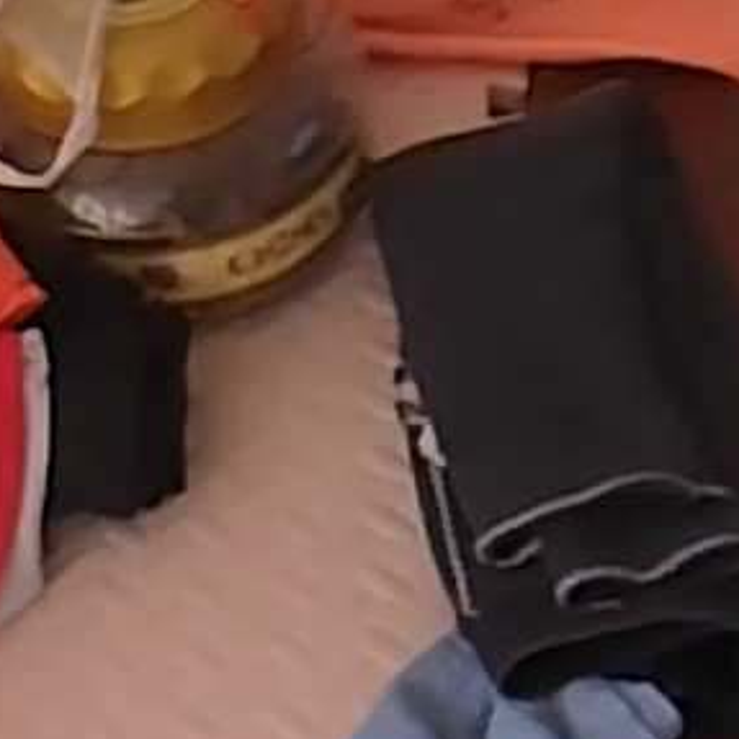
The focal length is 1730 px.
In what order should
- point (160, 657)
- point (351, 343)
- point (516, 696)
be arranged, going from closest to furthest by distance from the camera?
1. point (516, 696)
2. point (160, 657)
3. point (351, 343)

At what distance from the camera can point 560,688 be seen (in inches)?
26.09

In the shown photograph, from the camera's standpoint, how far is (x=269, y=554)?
0.772 metres

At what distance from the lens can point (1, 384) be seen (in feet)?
2.447

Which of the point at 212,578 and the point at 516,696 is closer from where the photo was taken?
the point at 516,696

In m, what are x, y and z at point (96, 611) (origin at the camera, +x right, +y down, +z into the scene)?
(-0.119, 0.106, 0.760)

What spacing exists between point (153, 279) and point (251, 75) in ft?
0.330

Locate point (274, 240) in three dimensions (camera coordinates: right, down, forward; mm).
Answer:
(-43, -58, 816)

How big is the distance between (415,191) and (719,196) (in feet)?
2.875

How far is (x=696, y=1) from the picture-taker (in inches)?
36.13

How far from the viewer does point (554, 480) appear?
0.696m

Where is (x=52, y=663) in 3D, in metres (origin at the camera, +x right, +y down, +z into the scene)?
(-0.135, 0.126, 0.746)

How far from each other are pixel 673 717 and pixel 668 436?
12.3 centimetres

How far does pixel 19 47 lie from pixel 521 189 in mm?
223

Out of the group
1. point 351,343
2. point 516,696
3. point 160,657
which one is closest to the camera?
point 516,696

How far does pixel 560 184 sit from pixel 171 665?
0.273 metres

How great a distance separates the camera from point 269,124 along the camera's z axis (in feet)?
2.810

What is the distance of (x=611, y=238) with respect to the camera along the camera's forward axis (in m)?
0.767

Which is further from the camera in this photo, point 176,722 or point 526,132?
point 526,132

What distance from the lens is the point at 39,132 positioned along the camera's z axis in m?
0.770

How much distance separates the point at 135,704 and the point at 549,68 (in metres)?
0.421

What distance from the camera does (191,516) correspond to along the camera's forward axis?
78.2 cm

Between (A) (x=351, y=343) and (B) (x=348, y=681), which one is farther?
(A) (x=351, y=343)
